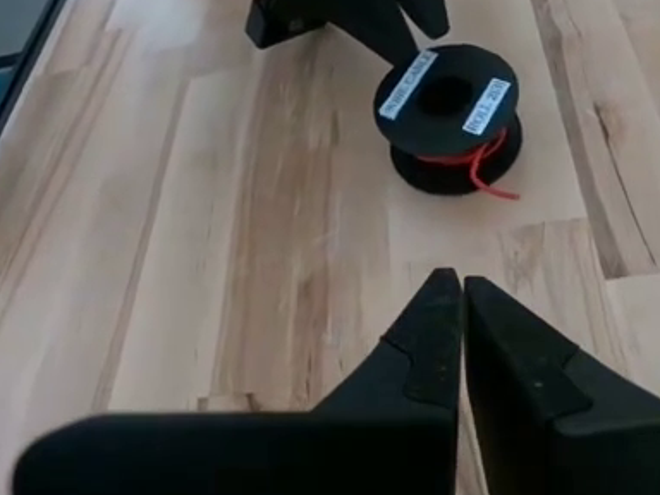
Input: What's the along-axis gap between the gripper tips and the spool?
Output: approx. 166 millimeters
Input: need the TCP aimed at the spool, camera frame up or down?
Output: up
